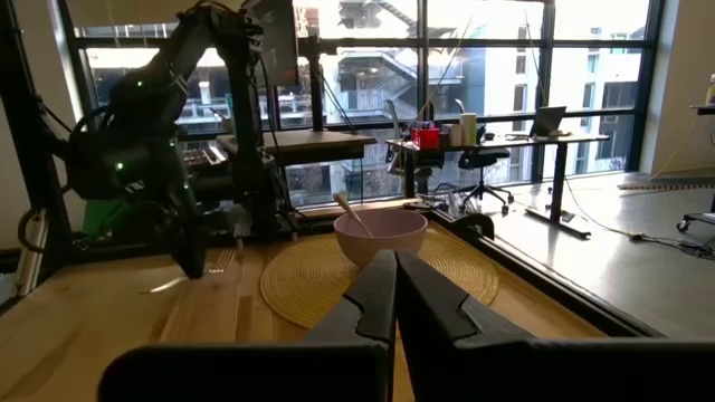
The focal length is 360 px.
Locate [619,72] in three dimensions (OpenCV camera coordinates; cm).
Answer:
(295.8, -151.5, 417.6)

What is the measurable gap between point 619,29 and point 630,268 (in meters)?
3.135

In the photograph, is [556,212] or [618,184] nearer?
[556,212]

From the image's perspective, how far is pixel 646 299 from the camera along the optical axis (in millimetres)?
1933

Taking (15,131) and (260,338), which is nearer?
(260,338)

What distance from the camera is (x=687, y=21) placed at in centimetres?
399.5

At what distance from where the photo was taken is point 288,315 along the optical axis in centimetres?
46.0

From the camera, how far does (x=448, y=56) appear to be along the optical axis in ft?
11.658

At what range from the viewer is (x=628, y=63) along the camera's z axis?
4172 millimetres

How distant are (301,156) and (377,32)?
2.614 m

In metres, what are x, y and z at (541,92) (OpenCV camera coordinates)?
(1.919, -1.198, 3.923)

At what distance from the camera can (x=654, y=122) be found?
430.7 cm

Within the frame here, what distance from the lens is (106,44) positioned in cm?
289.0

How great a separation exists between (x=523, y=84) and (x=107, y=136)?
4.139 metres

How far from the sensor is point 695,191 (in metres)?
3.806

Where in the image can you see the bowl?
(380, 233)

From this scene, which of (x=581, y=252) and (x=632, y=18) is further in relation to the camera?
(x=632, y=18)

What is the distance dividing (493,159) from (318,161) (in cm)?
235.2
